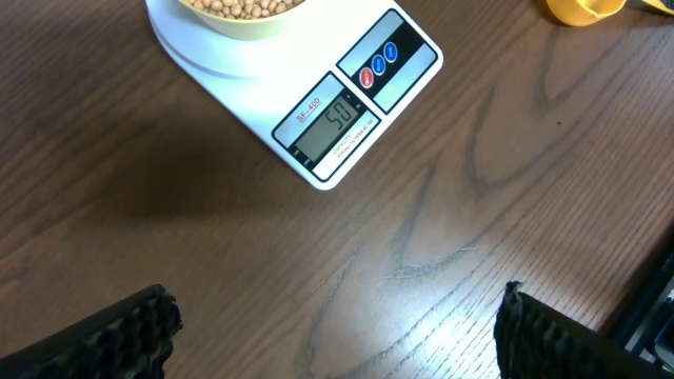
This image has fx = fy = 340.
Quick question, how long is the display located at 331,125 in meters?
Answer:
0.051 meters
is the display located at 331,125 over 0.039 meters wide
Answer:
No
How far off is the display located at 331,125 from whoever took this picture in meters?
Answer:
0.261 meters
